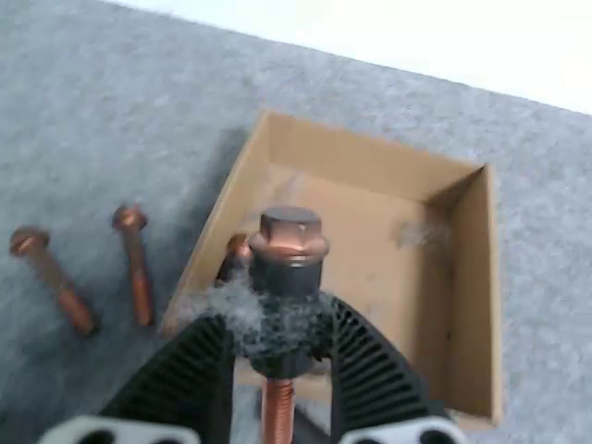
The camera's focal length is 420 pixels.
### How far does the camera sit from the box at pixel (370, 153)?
29.4 cm

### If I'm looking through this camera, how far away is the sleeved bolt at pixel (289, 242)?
10.7 cm

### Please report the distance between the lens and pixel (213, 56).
39.9 cm

